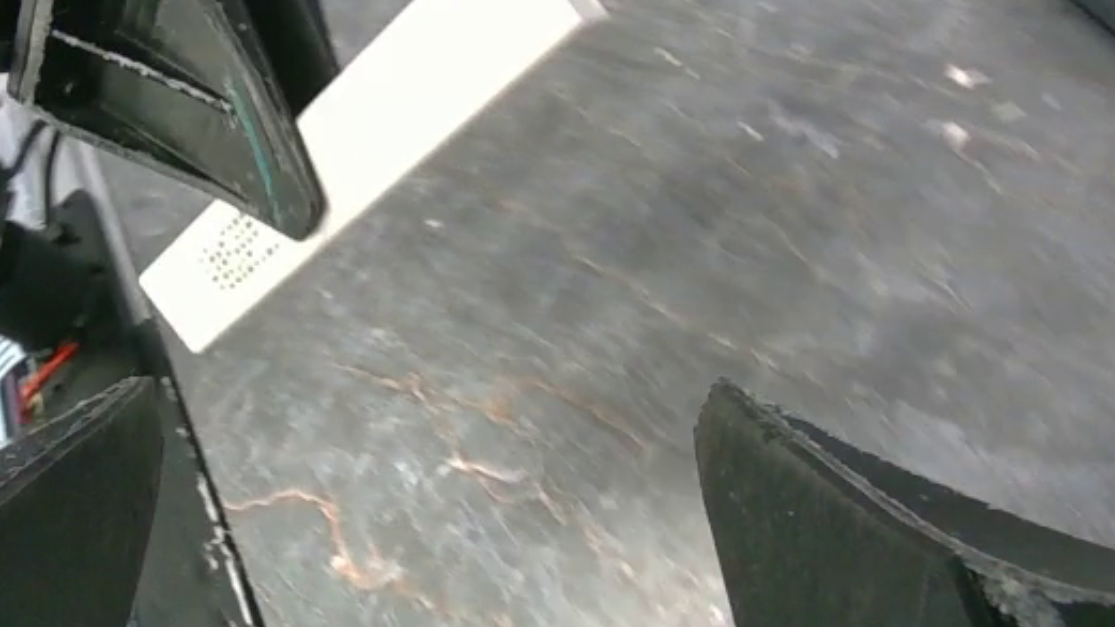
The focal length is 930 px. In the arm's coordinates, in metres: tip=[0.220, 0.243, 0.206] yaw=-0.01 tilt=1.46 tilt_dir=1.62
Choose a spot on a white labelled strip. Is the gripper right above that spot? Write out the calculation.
White labelled strip: pixel (508, 3)
Spot straight below the gripper: (740, 625)
Gap right in the picture ≈ 0.015 m, after correcting for the viewing angle (in raw pixels, the point is left of the landing spot)
Gap up in the picture ≈ 0.089 m
Picture right, in the arm's axes = (cos(yaw), sin(yaw)) = (cos(-0.01), sin(-0.01)) = (1.000, -0.010)
Picture up, in the arm's axes = (-sin(yaw), cos(yaw)) = (0.010, 1.000)
Move = gap right · picture right + gap up · picture up = 0.015 · (1.000, -0.010) + 0.089 · (0.010, 1.000) = (0.016, 0.089) m
Goal = tip + move = (0.220, 0.243) + (0.016, 0.089) = (0.236, 0.332) m
Length of the move = √(0.016² + 0.089²) = 0.090 m
Lined up (within 0.02 m)? 0.090 ≥ 0.02, so no
